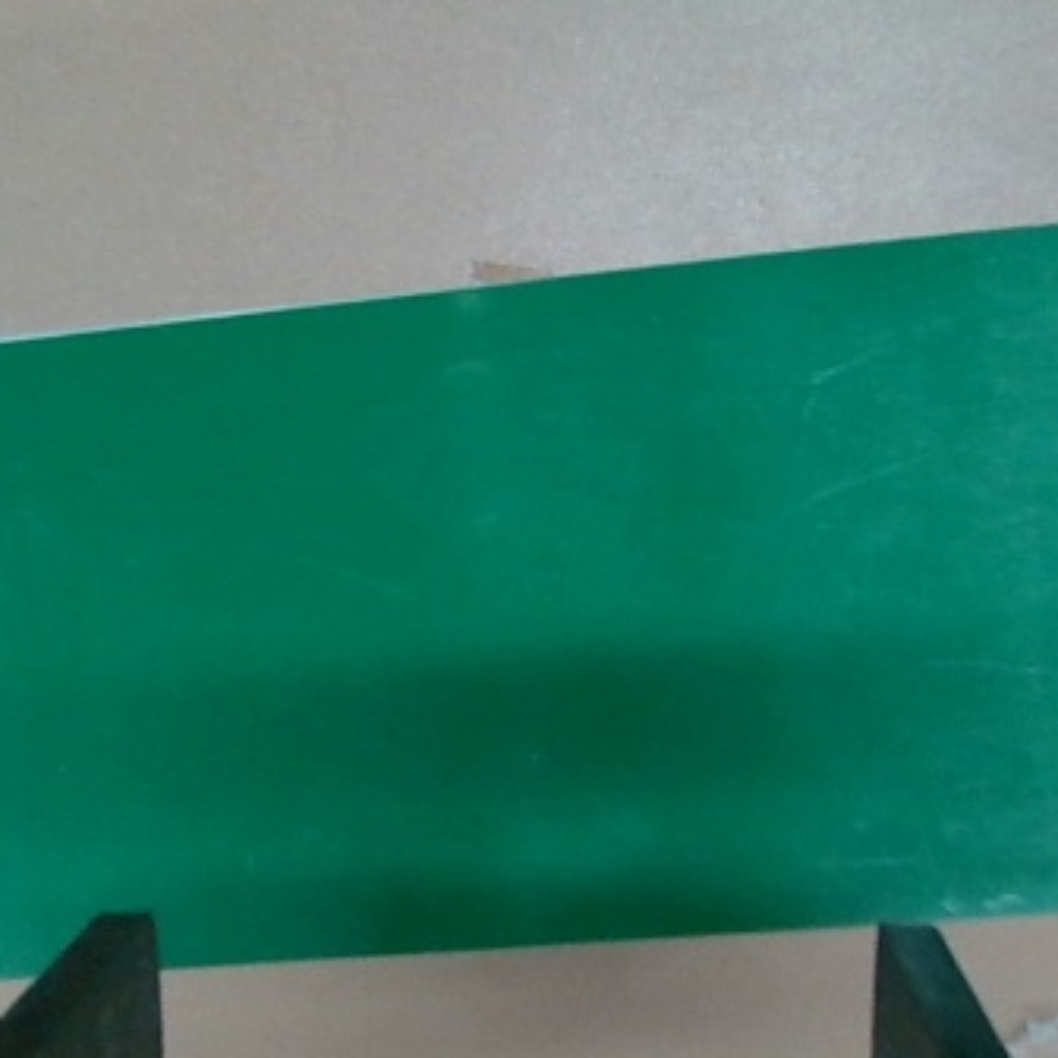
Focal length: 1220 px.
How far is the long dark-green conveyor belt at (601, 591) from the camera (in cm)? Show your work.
Actual size ≈ 14.5 cm
Opposite edges: (581, 278), (624, 932)
Apparent size = sqrt((624 - 581)^2 + (932 - 278)^2) = 655 px
Distance = focal length * actual size / apparent size = 1220 * 14.5 / 655 = 27.0 cm
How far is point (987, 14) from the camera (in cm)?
32.0
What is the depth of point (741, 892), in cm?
27.0
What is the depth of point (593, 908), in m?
0.273
